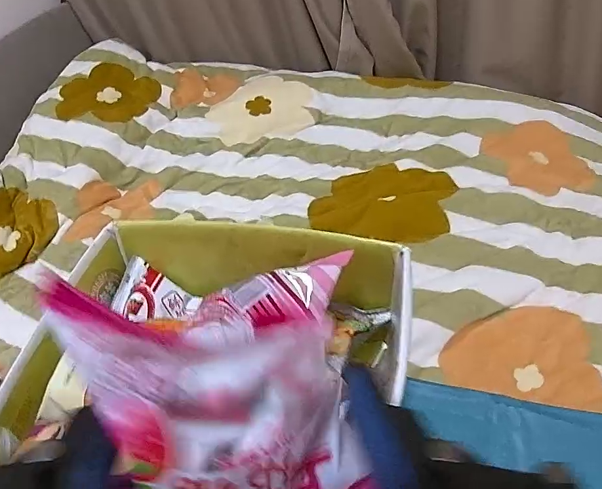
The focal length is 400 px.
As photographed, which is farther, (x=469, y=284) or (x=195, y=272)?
(x=469, y=284)

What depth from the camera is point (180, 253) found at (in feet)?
1.050

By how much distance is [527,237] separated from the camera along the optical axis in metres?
0.645

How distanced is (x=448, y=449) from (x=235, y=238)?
0.787 feet

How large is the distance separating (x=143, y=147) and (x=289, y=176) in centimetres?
40.4

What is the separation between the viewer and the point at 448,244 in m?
0.648

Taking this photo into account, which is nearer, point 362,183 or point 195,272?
point 195,272

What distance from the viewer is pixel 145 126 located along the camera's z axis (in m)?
0.974

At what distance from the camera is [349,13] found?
102.2 cm

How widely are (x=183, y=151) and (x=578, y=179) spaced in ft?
3.000

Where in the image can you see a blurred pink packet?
(240, 413)

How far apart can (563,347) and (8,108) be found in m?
1.461

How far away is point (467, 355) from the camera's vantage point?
0.521 m

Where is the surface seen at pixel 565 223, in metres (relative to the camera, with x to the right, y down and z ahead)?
(0.514, -0.048, 0.655)

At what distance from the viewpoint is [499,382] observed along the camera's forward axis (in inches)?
19.23

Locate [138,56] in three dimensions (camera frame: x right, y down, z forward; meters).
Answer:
(-0.511, -0.632, 1.148)

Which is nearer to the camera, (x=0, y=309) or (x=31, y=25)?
(x=0, y=309)

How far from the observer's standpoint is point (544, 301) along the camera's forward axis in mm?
561
